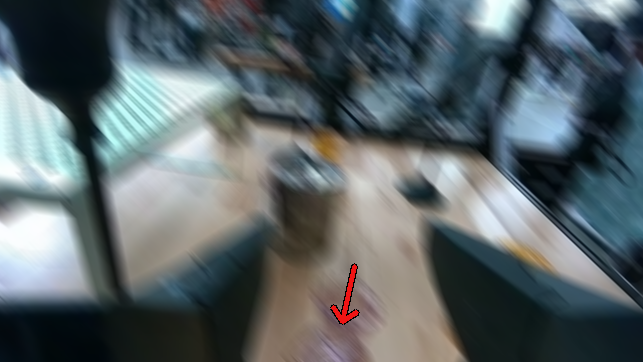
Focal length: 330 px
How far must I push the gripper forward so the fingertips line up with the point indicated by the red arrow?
0.054 m
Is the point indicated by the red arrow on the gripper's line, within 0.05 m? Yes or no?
no
